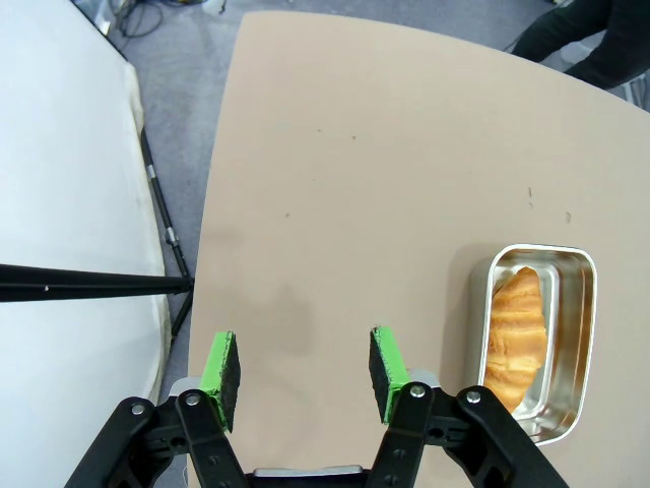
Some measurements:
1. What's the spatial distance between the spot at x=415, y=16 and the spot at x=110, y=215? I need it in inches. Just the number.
53.7
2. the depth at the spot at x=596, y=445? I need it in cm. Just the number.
31.5
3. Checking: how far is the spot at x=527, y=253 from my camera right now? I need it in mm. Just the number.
305
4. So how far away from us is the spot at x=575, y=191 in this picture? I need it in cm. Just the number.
33.6
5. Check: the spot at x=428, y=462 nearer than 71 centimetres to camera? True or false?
True.
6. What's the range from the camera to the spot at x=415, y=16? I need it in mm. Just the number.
1278
